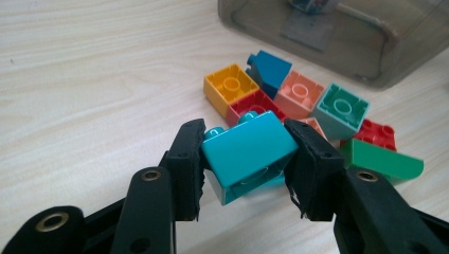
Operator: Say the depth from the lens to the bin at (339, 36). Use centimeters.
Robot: 26.2 cm.
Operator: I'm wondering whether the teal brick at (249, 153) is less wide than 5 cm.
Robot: Yes.
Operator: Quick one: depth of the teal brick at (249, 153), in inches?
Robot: 3.5 in.
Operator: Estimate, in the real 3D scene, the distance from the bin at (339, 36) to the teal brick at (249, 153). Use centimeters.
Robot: 24.0 cm.
